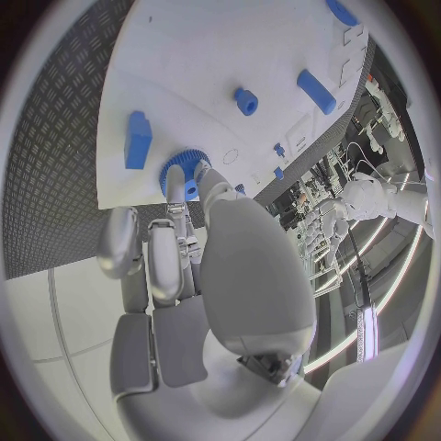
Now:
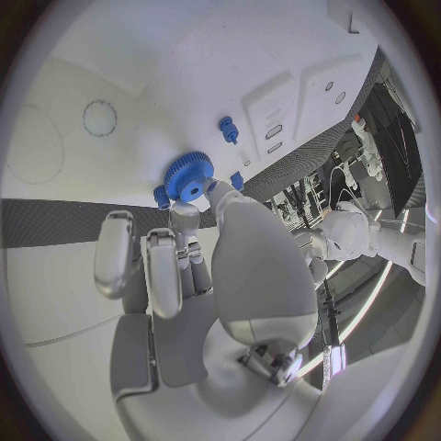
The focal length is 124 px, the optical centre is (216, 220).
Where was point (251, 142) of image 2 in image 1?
[287, 149]
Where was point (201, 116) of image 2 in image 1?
[267, 145]
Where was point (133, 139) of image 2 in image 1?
[237, 162]
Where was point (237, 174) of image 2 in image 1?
[278, 168]
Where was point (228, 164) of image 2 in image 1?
[274, 164]
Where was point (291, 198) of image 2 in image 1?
[318, 175]
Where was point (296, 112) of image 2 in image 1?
[312, 125]
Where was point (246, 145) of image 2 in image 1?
[285, 151]
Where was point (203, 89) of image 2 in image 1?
[270, 135]
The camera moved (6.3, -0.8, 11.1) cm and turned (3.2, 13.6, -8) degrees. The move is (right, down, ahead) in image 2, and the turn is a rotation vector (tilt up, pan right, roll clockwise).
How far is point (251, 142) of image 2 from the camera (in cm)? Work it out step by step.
Same point in image 1: (287, 149)
Lens distortion: too large to triangulate
Depth by eye ≈ 14.9 cm
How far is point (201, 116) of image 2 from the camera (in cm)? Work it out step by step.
Same point in image 1: (267, 145)
Lens distortion: too large to triangulate
Depth by eye ≈ 9.1 cm
